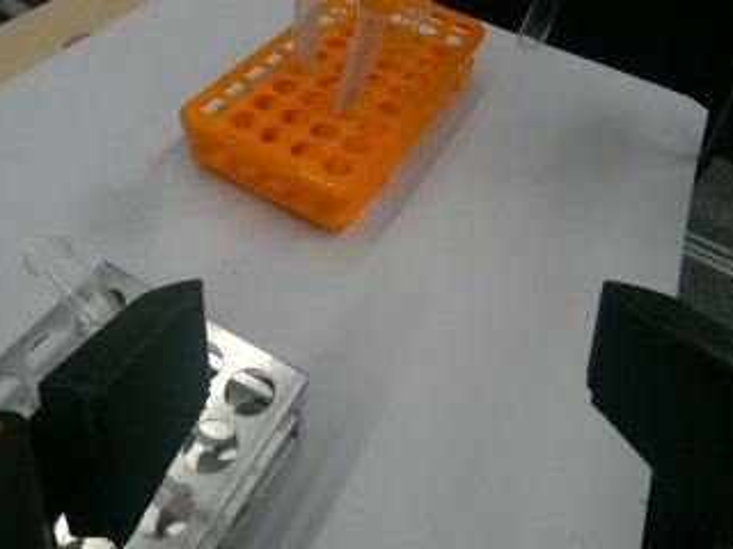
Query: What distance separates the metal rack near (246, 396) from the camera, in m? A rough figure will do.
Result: about 0.18 m
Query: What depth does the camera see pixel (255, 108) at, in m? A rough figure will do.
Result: about 0.31 m
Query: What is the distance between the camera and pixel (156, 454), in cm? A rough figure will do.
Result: about 8 cm
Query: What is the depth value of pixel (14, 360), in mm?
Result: about 176 mm
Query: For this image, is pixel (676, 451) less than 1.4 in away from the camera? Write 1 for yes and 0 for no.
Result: 0
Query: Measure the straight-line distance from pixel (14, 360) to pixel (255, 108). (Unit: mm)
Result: about 201 mm
